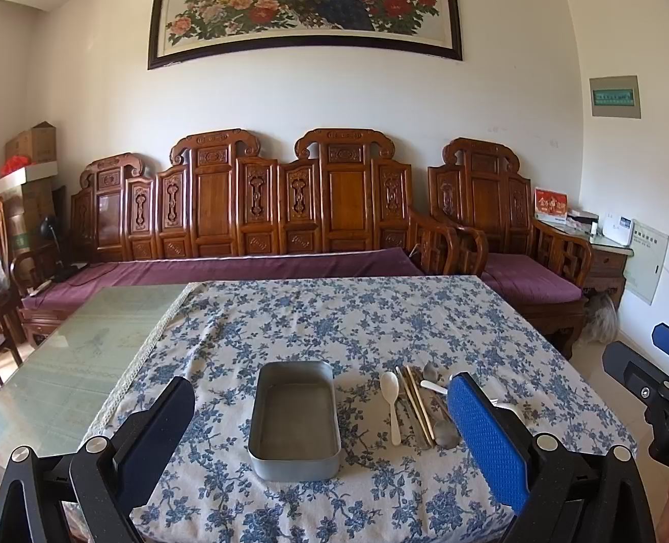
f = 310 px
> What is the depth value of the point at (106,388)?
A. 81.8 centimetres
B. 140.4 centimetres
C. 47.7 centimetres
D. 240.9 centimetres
C.
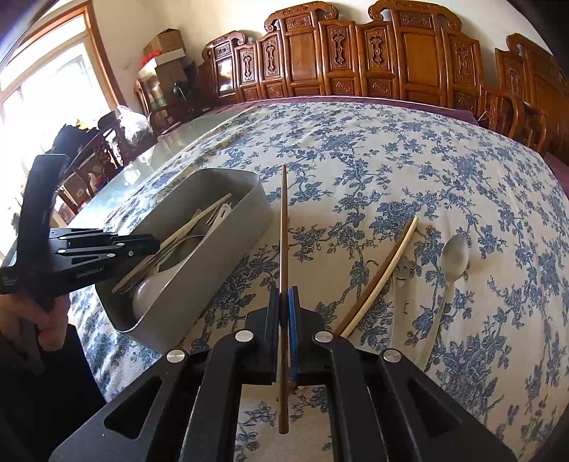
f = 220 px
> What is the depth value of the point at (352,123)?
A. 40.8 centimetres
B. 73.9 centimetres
A.
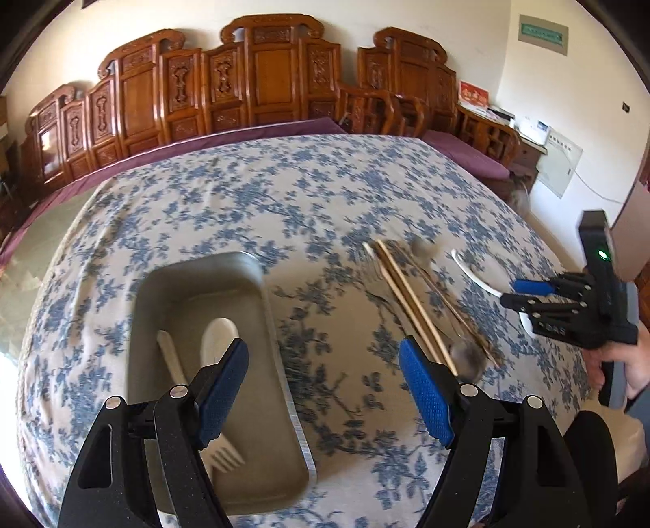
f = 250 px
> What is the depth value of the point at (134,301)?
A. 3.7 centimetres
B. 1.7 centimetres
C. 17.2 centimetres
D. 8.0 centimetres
C.
